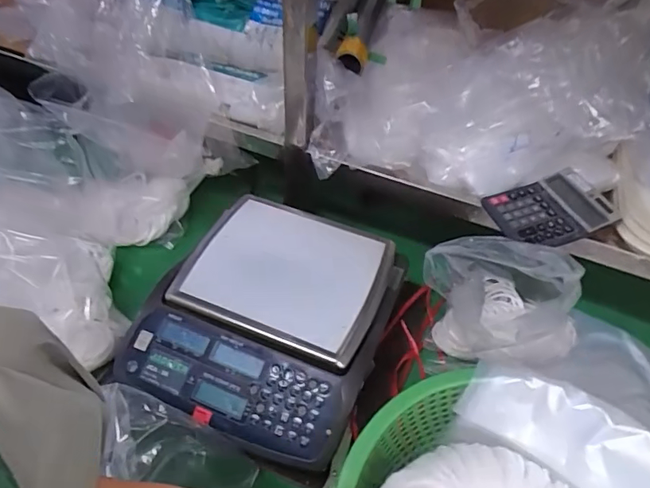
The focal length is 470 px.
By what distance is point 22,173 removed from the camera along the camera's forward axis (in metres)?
0.728

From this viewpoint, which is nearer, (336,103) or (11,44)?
(336,103)

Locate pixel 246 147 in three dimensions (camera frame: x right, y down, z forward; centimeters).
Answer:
(-15.2, -18.5, 91.5)

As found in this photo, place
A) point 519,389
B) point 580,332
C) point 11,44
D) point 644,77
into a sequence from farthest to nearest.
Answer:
1. point 11,44
2. point 580,332
3. point 644,77
4. point 519,389

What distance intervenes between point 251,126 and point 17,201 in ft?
1.357

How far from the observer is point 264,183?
96.3 cm

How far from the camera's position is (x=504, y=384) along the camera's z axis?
613 millimetres

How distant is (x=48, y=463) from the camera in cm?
26.4

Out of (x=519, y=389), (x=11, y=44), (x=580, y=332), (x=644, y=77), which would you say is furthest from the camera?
(x=11, y=44)

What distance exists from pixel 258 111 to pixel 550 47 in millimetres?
485

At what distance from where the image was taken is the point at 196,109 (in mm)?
869

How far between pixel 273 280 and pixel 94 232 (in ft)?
1.174

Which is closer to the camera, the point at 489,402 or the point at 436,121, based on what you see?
the point at 489,402

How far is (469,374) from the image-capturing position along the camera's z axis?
0.613 meters

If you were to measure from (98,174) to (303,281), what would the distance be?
44.3 centimetres

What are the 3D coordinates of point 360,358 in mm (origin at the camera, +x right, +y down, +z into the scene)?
(48, 156, 642)

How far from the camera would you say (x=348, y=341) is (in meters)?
0.641

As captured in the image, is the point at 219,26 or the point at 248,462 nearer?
the point at 248,462

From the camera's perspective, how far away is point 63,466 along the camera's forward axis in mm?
272

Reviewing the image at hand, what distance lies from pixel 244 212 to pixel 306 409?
36.2 centimetres

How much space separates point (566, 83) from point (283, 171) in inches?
19.47

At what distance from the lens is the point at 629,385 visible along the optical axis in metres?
0.732

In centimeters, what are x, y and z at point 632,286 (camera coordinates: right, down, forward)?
(68.2, 9.5, 104.7)
